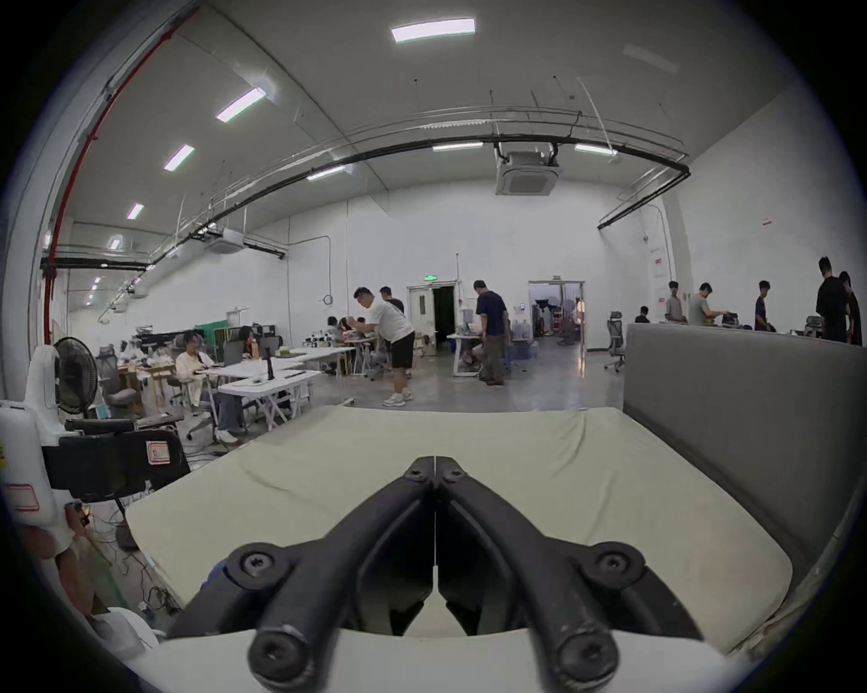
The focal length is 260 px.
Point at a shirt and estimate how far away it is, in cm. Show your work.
Pixel: (489, 304)
Edges: (489, 335), (492, 291)
Size in the image = sqrt((492 - 489)^2 + (335 - 291)^2) = 44 px
Actual size ≈ 69.5 cm
Distance from the camera = focal length * actual size / size in the image = 260 * 69.5 / 44 = 410.7 cm
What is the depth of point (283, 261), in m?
8.001
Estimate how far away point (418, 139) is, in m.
4.405
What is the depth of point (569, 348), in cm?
700.3
